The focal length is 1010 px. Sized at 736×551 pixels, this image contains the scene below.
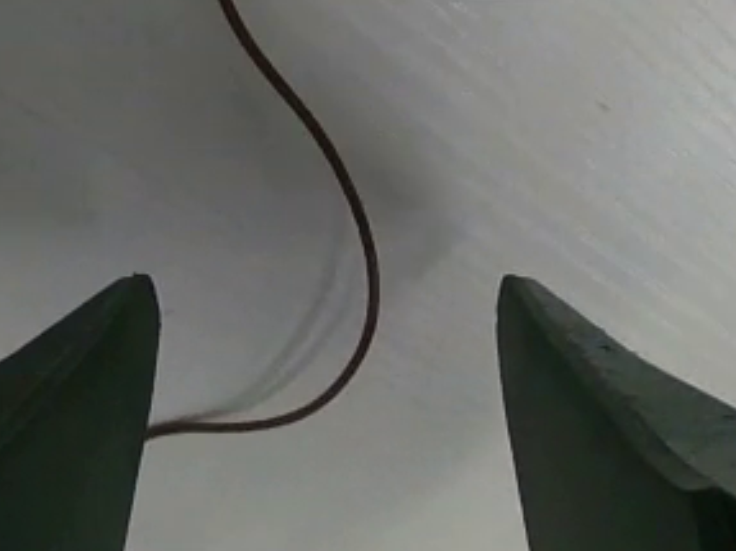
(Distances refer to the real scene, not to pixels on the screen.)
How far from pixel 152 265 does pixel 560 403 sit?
0.255ft

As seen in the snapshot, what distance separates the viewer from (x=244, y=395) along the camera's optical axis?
0.18m

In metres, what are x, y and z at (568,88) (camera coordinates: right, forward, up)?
(0.029, 0.152, 0.028)

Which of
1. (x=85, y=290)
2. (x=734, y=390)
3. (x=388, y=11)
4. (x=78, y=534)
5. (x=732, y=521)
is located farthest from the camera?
(x=734, y=390)

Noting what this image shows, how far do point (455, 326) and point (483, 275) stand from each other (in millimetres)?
12

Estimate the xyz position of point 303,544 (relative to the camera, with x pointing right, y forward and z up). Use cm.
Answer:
(-1.4, 20.9, -5.4)

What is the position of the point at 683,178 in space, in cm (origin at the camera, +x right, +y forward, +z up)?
(5.0, 16.3, 1.6)

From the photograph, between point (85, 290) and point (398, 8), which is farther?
point (85, 290)

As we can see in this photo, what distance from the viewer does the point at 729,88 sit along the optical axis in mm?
154

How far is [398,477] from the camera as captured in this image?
199 mm

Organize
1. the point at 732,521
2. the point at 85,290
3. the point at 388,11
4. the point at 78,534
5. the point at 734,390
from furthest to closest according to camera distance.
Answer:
the point at 734,390
the point at 85,290
the point at 388,11
the point at 78,534
the point at 732,521

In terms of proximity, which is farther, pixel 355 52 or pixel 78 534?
pixel 355 52

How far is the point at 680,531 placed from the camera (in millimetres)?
75

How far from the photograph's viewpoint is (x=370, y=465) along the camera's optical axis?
0.20 m

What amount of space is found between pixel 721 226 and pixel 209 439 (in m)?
0.10

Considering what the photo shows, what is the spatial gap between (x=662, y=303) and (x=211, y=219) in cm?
8.0

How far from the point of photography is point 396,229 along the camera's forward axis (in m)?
0.16

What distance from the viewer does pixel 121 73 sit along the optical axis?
143 millimetres

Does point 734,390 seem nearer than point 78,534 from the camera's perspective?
No

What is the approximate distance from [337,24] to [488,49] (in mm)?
23

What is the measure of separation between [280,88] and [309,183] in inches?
0.67

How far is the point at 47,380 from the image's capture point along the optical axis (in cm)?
10.2

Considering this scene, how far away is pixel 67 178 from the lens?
15.2cm
